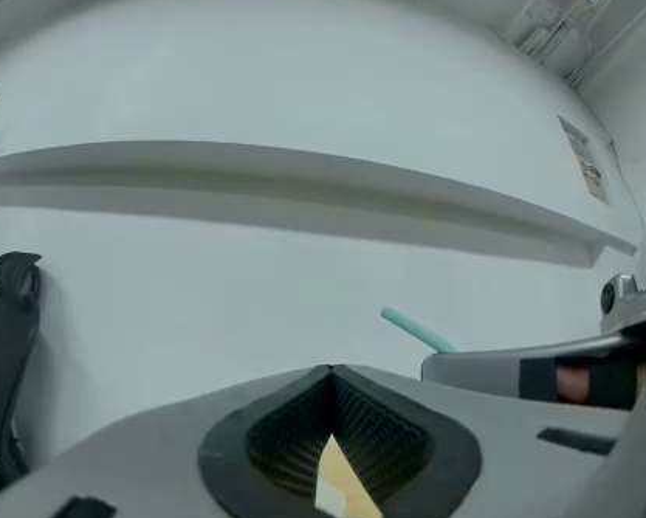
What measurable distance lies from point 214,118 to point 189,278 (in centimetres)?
43.7

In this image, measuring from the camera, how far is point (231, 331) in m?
0.57

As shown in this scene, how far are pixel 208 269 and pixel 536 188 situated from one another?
3.761 feet

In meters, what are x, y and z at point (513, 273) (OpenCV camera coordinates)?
(0.719, 0.061, 0.740)

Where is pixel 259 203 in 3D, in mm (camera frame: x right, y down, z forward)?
(-187, -161, 663)

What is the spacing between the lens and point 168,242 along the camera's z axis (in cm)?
60.0

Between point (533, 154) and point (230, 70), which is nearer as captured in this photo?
point (230, 70)

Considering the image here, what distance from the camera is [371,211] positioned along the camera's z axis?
0.71 m

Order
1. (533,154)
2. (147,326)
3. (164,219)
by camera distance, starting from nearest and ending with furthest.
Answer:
(147,326)
(164,219)
(533,154)

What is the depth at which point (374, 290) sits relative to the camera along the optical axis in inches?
25.66

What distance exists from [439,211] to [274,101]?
0.63m

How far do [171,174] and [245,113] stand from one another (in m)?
0.31

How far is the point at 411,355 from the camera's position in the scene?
2.045 ft

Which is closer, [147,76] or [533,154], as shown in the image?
[147,76]

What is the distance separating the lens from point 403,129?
2.017 feet

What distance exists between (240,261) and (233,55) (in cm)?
70.8

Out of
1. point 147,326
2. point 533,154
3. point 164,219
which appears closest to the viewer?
point 147,326

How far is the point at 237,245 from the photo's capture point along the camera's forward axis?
24.68 inches

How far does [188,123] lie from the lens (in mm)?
522

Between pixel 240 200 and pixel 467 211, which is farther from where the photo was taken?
pixel 467 211

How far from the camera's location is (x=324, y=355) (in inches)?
23.34

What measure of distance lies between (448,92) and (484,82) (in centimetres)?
33.7

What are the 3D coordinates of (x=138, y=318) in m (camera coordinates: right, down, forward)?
(-0.507, 0.168, 0.542)
